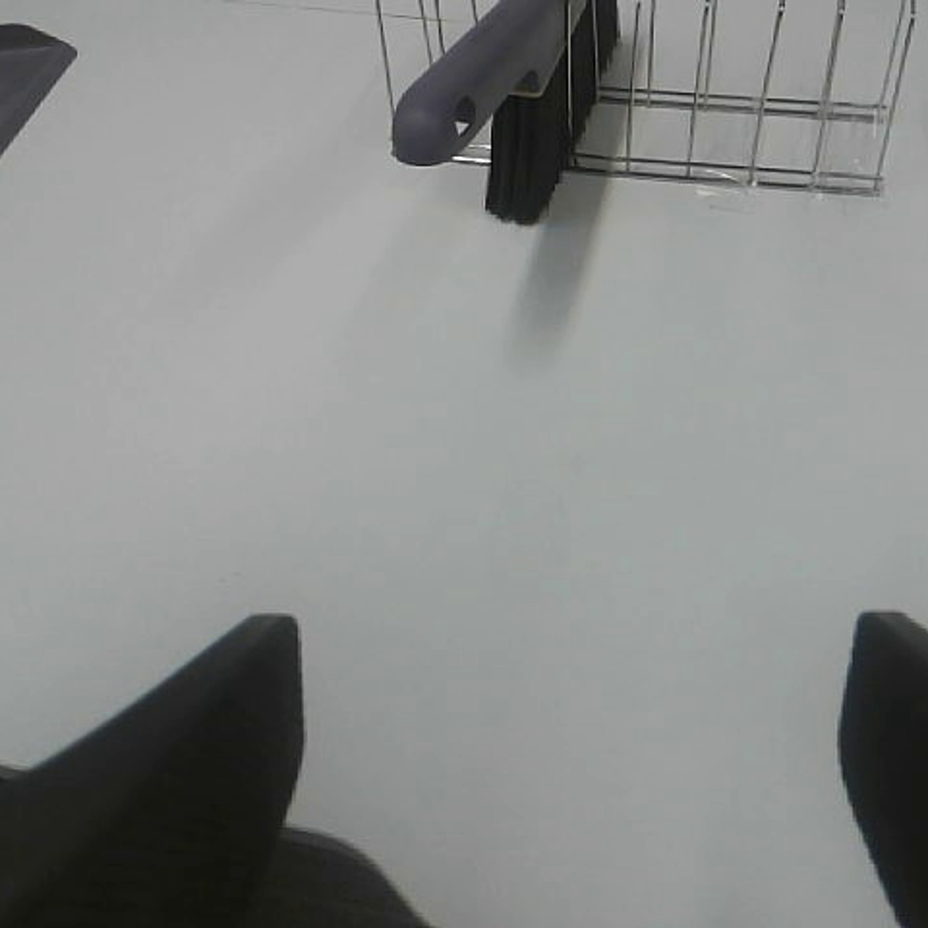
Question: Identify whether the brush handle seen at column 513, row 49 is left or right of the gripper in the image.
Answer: Left.

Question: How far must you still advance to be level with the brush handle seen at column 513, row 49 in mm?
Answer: 380 millimetres.

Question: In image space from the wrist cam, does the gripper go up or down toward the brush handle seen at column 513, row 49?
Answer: Up.

